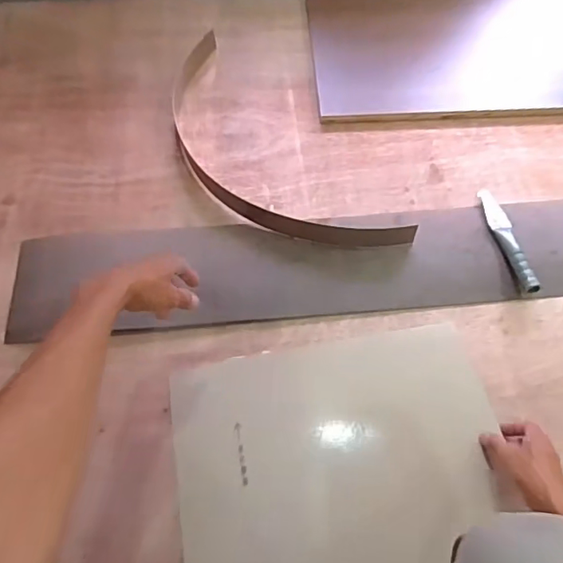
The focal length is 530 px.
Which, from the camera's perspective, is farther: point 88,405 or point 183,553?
point 183,553

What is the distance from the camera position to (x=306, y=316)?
0.820 metres

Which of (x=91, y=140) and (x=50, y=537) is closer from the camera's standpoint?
(x=50, y=537)

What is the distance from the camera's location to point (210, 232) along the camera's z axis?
871 mm

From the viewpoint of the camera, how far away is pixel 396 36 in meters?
1.278

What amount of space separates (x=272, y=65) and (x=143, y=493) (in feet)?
2.816

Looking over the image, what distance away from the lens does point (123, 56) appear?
3.689 ft

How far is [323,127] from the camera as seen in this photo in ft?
3.370

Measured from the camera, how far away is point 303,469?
27.71 inches

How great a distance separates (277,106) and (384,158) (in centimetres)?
24.8

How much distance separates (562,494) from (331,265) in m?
0.448

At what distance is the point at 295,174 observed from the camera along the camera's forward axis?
0.974 metres

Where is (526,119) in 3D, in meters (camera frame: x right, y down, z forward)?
(0.487, -0.322, 1.042)

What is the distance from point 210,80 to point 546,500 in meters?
0.955

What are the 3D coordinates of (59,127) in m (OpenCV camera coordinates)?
(-0.434, -0.301, 1.043)

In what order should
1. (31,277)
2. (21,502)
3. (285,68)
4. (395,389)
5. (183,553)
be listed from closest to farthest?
(21,502), (183,553), (395,389), (31,277), (285,68)

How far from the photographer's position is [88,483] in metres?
0.683

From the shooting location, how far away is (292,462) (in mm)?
709

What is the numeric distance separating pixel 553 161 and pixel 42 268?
36.75 inches

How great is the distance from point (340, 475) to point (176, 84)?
0.825 m

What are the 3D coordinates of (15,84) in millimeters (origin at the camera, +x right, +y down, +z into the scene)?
(-536, -396, 1079)

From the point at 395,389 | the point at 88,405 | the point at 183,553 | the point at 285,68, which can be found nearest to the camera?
the point at 88,405

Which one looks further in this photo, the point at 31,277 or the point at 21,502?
the point at 31,277
